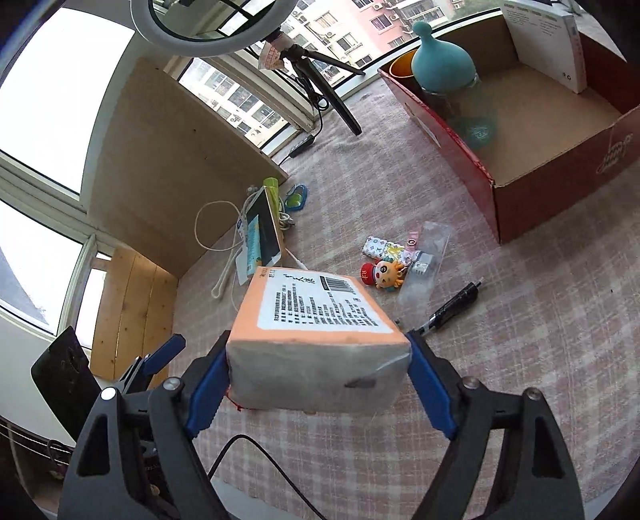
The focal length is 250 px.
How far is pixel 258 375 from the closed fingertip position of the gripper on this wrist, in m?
0.046

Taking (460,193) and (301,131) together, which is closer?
(460,193)

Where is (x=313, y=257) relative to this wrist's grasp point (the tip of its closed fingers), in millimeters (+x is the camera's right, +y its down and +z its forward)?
(-11, -48, 201)

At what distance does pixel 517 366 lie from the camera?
0.442 ft

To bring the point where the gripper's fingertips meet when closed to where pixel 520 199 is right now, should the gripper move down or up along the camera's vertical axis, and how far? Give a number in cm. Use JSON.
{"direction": "up", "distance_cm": 8.1}

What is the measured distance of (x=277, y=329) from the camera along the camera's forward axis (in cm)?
10.1

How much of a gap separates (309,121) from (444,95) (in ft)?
1.193

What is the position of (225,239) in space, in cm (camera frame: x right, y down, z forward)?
(-23.4, -6.6, 56.5)

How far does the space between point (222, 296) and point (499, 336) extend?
1.546ft

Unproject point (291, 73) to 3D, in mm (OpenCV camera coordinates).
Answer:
(-64, -409, 402)

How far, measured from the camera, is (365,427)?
0.200 metres

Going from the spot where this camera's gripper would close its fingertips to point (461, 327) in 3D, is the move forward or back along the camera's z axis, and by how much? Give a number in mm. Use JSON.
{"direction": "forward", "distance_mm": 51}

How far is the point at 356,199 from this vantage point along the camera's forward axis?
0.314 m

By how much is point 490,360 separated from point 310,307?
0.153m

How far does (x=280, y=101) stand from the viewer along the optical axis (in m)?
0.406

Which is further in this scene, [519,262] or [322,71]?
[322,71]

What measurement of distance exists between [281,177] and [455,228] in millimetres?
346

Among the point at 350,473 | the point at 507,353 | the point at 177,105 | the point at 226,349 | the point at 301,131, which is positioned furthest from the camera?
the point at 301,131

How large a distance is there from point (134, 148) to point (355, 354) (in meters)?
0.583

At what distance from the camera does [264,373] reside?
0.307ft

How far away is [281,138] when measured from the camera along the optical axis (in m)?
0.521

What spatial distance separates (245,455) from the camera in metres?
0.284

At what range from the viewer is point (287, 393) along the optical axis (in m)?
0.098

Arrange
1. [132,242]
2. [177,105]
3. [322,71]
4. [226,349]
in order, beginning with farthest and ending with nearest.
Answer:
[132,242]
[322,71]
[177,105]
[226,349]

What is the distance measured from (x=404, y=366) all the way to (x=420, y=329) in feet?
0.364

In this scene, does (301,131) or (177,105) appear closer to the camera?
(177,105)

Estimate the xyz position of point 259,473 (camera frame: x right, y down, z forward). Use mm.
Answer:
(-91, 302, 255)
